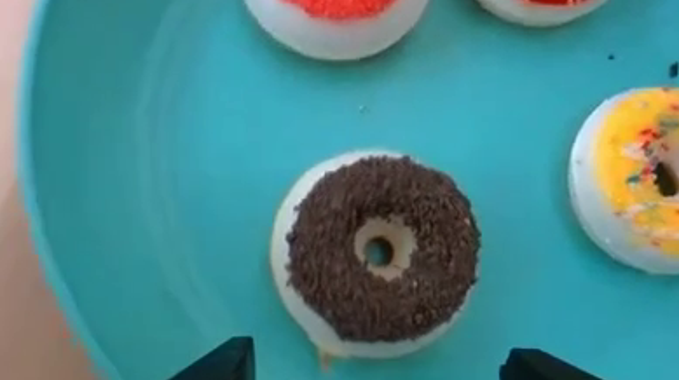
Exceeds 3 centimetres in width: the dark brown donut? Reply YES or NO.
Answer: YES.
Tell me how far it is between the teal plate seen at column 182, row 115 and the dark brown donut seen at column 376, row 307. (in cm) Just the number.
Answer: 7.0
